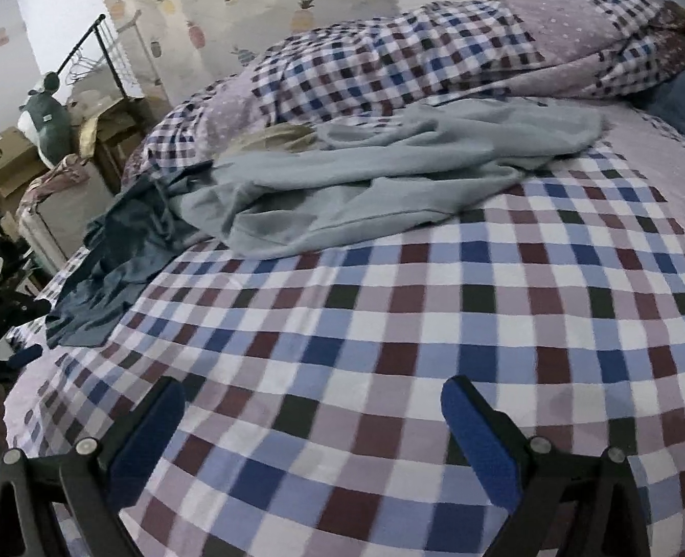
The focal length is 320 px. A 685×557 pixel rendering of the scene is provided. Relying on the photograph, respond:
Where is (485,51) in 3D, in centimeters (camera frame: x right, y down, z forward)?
(29.1, -44.1, 45.0)

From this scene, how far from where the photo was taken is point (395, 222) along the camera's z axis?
0.270 meters

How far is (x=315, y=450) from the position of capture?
0.148 meters

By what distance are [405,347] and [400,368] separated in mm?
15

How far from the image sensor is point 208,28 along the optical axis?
0.906m

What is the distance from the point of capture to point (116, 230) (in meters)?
0.399

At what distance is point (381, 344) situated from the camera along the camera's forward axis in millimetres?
197

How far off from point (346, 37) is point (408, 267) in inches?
25.65

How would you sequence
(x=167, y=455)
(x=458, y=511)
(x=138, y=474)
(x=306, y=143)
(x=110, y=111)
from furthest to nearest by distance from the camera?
(x=110, y=111)
(x=306, y=143)
(x=167, y=455)
(x=458, y=511)
(x=138, y=474)

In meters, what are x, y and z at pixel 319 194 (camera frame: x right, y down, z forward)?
(-0.025, -0.095, 0.347)

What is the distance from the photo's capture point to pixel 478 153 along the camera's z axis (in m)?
0.282

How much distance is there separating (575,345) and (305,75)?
2.274ft

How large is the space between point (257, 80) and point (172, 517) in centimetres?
80.3

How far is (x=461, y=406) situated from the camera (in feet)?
0.301

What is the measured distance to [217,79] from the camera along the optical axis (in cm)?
106.7

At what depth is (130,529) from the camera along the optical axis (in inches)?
4.36

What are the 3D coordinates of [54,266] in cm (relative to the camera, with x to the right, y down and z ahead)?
(-123.8, -6.7, 93.5)

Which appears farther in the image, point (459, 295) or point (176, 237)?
point (176, 237)

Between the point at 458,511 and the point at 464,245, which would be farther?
the point at 464,245

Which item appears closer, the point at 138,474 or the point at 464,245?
the point at 138,474

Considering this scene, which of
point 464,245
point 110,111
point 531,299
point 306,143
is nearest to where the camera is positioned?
point 531,299

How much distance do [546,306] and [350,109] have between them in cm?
60.6

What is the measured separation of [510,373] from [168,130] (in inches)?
38.75
